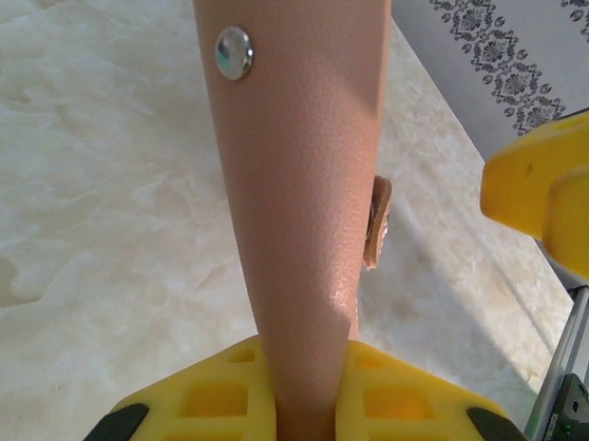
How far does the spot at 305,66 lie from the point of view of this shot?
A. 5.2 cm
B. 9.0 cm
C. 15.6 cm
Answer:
A
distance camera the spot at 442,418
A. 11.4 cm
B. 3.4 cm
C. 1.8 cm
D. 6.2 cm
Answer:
D
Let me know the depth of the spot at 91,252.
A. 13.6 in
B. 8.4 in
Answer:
B
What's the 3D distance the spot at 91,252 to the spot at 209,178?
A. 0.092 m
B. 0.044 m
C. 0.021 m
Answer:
A
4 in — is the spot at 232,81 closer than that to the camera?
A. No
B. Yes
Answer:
B
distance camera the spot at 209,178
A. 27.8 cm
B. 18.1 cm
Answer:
A
